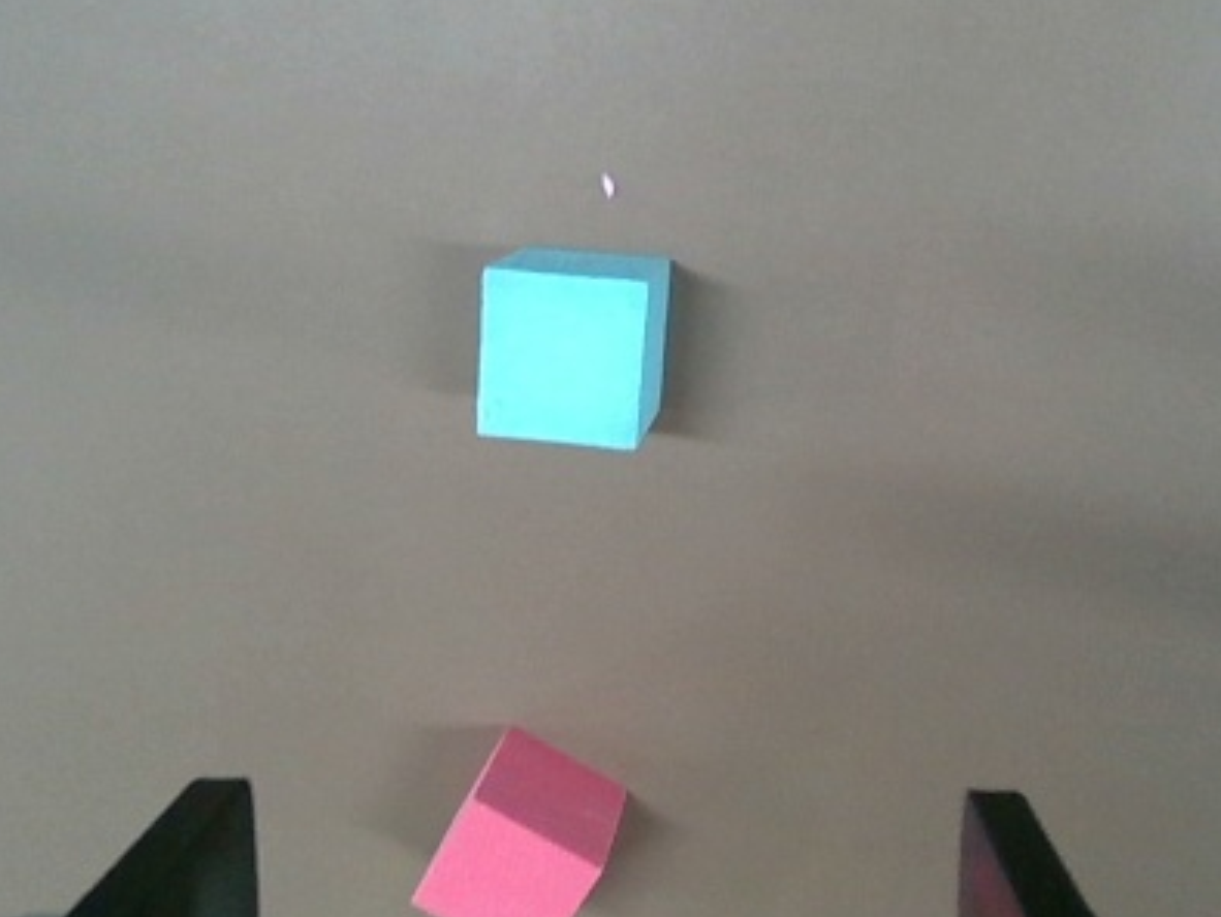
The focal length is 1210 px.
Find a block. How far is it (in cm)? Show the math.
Pixel: (528, 847)
Edges: (460, 814), (591, 885)
Apparent size = sqrt((591 - 460)^2 + (885 - 814)^2) = 149 px
Real size: about 6.0 cm
Distance = focal length * real size / apparent size = 1210 * 6.0 / 149 = 48.7 cm
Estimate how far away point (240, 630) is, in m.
0.534
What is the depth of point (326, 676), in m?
0.536
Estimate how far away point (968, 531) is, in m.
0.486
